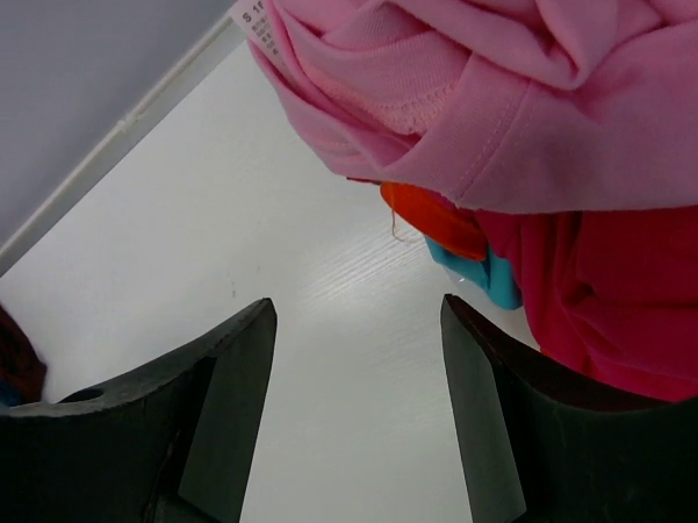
Query: Estimate the straight-line distance from the gripper tips to the pink shirt at (499, 81). [millimeters]
Result: approx. 79 mm
